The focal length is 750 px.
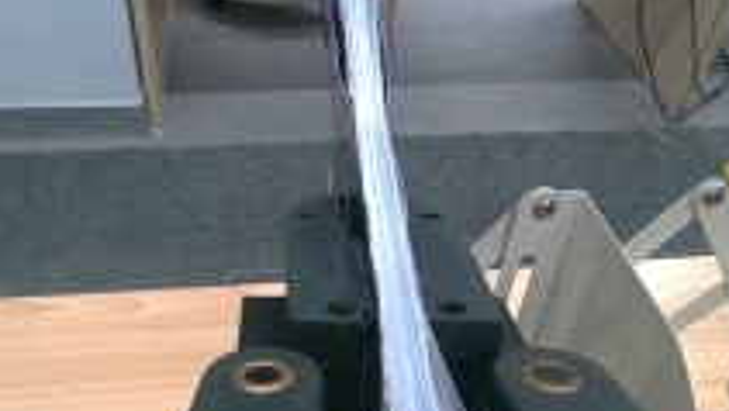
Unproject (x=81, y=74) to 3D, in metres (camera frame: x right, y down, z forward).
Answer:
(-0.578, -0.268, 1.479)

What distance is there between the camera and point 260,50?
1.87m

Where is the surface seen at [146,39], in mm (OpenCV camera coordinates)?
(-433, -329, 1454)

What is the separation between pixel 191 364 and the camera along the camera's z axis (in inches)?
15.55

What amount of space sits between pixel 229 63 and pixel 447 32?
0.57m

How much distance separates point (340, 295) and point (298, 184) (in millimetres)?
1416

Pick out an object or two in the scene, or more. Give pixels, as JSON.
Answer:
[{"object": "magazine", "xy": [367, 146]}]

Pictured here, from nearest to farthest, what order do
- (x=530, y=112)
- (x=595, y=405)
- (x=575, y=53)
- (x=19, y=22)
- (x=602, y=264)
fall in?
(x=595, y=405) → (x=602, y=264) → (x=19, y=22) → (x=530, y=112) → (x=575, y=53)

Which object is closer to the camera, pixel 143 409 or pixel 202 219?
pixel 143 409

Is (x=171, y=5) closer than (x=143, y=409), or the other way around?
(x=143, y=409)

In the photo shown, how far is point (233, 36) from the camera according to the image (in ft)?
6.27

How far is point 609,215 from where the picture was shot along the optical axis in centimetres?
148.3

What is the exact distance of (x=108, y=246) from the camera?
132.3cm

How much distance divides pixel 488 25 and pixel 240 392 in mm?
2033

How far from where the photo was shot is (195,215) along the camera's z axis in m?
1.40

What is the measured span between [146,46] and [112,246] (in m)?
0.42

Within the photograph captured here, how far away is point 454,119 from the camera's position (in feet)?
5.57

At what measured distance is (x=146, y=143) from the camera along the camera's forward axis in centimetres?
155.9
